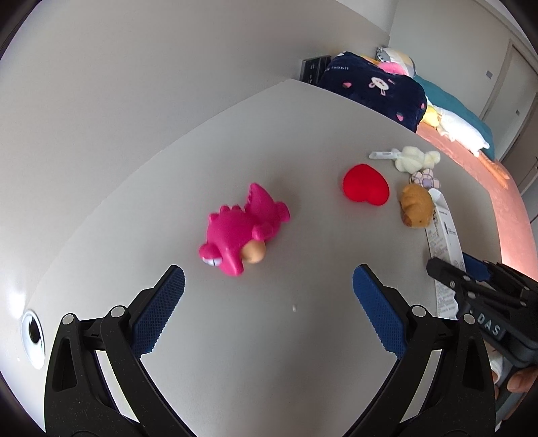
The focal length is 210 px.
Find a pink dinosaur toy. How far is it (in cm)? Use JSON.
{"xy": [238, 234], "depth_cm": 11.9}
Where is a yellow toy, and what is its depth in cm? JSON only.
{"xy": [415, 201], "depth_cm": 17.1}
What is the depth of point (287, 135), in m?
0.24
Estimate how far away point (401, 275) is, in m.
0.15
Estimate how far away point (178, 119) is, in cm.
20.8
